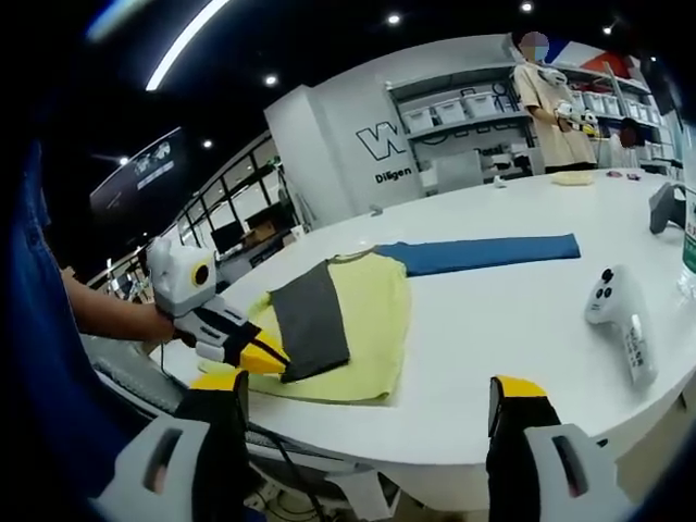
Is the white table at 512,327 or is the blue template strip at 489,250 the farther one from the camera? the blue template strip
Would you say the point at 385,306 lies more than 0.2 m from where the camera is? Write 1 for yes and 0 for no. 1
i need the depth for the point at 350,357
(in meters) 0.245 m
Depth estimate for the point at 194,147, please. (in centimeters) 278.6 cm
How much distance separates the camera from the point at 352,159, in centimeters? 273.4 cm
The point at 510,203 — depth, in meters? 0.562 m
